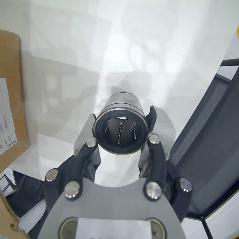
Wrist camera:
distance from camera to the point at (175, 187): 70 mm
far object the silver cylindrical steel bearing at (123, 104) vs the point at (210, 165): the point at (210, 165)
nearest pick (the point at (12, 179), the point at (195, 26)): the point at (195, 26)
